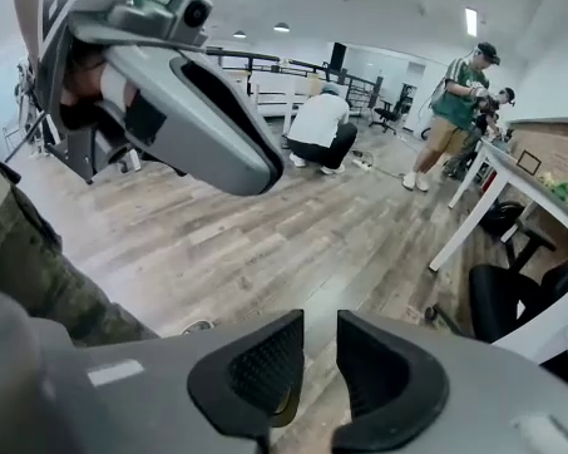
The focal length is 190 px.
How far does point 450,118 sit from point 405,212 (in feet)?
3.29

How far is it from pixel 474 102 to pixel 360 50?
16.614 feet

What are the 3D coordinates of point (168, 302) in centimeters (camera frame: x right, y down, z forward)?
(-51.7, 33.3, 77.2)

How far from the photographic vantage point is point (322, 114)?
4.414 ft

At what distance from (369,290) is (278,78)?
2.43 metres

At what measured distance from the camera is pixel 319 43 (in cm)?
414.9

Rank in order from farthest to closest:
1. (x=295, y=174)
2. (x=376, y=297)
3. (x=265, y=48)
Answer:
(x=265, y=48) → (x=295, y=174) → (x=376, y=297)

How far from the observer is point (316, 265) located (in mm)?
975

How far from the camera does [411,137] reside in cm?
384.0

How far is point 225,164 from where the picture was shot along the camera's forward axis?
0.292 ft

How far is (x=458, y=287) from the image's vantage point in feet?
2.80

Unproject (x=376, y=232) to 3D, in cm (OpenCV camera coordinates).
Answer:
(62.8, 4.3, 118.4)

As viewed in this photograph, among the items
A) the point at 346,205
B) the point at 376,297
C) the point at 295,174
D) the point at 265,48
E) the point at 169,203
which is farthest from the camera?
the point at 265,48

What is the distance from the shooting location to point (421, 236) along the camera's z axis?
1.18m

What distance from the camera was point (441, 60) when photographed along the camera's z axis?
262.9 cm

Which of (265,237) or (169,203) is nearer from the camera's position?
(265,237)

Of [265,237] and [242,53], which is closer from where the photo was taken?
[265,237]

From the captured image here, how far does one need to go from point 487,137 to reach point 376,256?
2.76 meters

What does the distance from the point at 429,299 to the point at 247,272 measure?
985 mm

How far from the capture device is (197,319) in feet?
2.42

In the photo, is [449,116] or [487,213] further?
[487,213]

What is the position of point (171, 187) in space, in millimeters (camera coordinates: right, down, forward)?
(-867, -289, 1361)

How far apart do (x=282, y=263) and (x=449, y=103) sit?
1.93 metres
